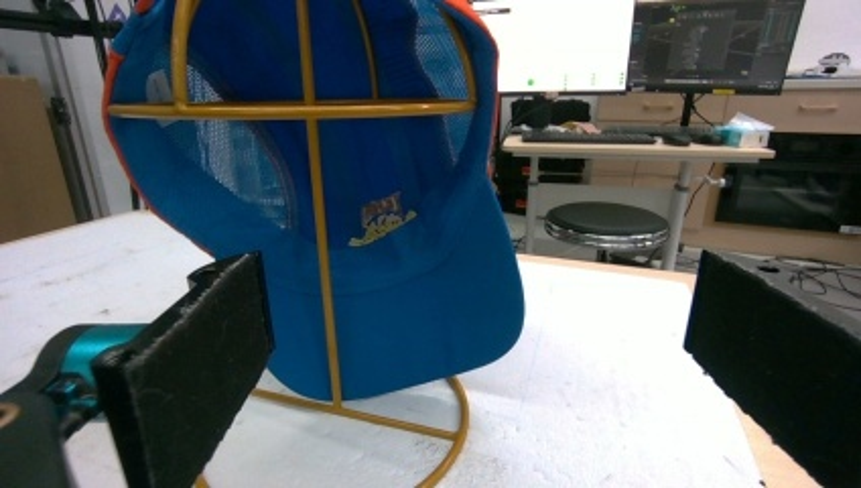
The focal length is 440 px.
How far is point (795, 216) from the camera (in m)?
2.136
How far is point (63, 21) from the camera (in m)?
1.231
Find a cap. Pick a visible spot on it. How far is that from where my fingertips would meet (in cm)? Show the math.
Where the fingertips would meet: pixel (465, 269), depth ≈ 11.2 cm
Cap: pixel (407, 232), depth ≈ 24.3 cm
Ahead = object depth - fingertip depth = 24.3 - 11.2 = 13.1 cm
Right of the fingertips ≈ -2.1 cm
Down from the fingertips ≈ -1.2 cm
Distance = √(ahead² + right² + down²) = √(13.1² + (-2.1)² + (-1.2)²) = 13.3 cm
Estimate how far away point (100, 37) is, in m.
1.201
